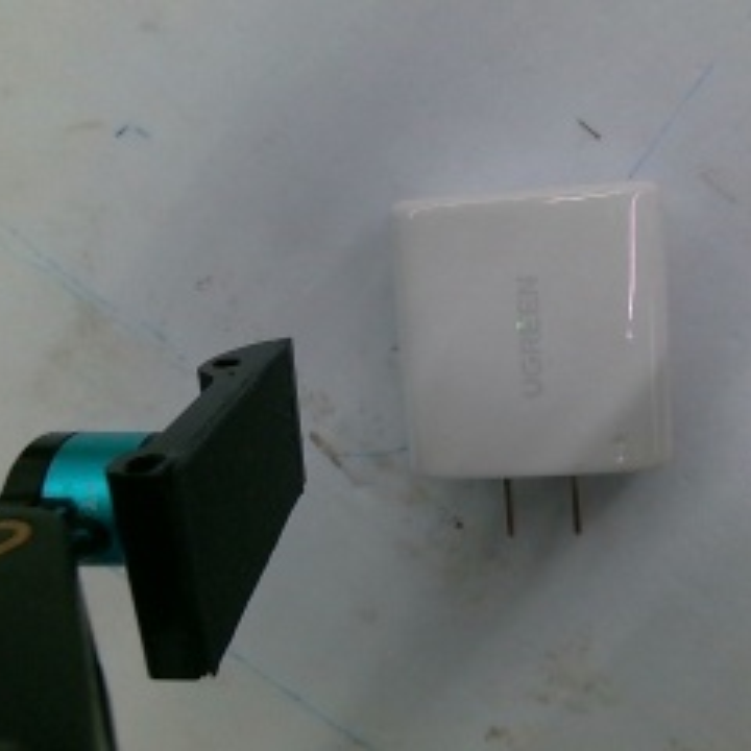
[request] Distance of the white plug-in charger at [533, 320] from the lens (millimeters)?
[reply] roughly 119 millimeters
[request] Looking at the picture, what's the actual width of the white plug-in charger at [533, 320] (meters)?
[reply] roughly 0.047 meters
